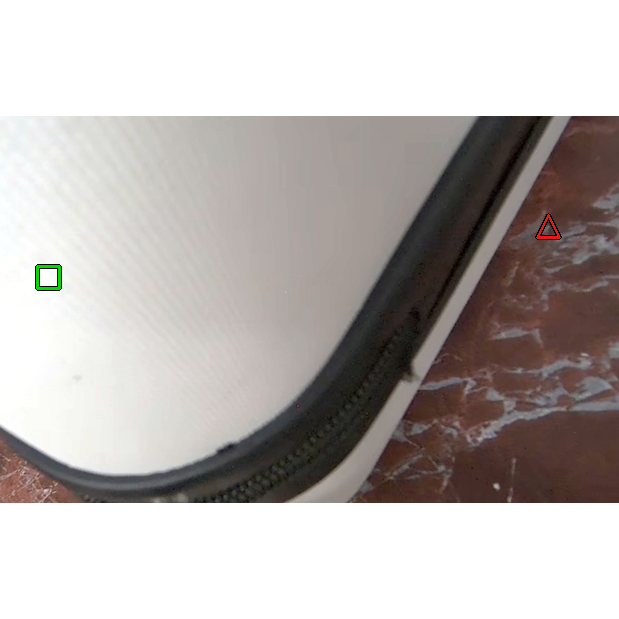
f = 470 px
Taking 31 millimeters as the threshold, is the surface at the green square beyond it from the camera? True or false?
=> true
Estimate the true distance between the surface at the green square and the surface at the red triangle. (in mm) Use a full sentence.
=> The 3D distance between the surface at the green square and the surface at the red triangle comes to 237 millimeters.
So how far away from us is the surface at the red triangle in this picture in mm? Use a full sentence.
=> As far as I can tell, the surface at the red triangle is 247 millimeters from the camera.
